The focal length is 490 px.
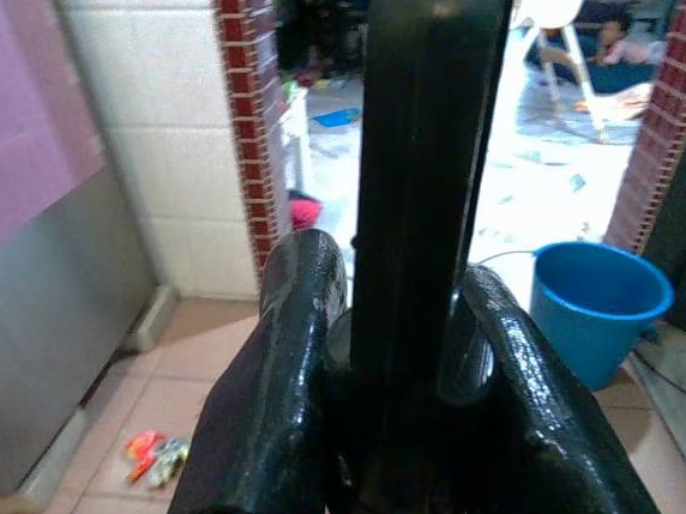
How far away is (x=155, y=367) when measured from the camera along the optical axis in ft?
3.668

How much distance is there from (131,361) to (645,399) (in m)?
1.129

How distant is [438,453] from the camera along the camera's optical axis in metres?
0.062

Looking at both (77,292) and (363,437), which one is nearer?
(363,437)

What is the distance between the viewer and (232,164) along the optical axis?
109.9cm

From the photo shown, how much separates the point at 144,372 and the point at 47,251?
374 millimetres

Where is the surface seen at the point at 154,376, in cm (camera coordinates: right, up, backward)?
(-41.7, -26.6, -109.4)

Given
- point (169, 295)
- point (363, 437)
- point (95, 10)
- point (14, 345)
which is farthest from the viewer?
point (169, 295)

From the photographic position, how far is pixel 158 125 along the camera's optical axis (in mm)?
1073

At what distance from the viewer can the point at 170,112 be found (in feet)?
3.451

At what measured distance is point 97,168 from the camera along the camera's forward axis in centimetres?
98.8

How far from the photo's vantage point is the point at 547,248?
3.457ft

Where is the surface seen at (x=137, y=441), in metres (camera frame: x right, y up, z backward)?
(-0.397, -0.358, -0.954)

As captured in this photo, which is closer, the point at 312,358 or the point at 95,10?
the point at 312,358

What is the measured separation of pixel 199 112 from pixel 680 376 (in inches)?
46.55

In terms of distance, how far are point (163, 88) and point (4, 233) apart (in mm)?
433

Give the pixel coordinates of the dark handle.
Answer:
(415, 215)

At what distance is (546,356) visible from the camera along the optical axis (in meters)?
0.064
